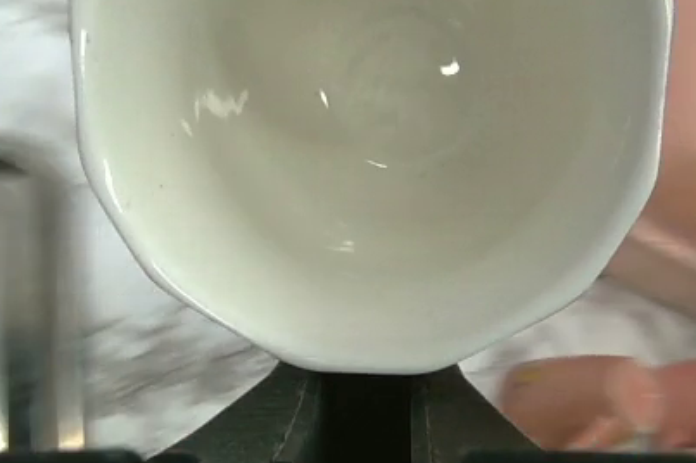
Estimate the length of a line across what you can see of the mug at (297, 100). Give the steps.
True size: about 7.8 cm
Opposite edges: (78, 100), (662, 100)
Size in the image = 662 - 78 = 584 px
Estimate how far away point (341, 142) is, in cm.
12.4
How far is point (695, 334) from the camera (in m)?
0.735
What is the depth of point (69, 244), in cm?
37.7
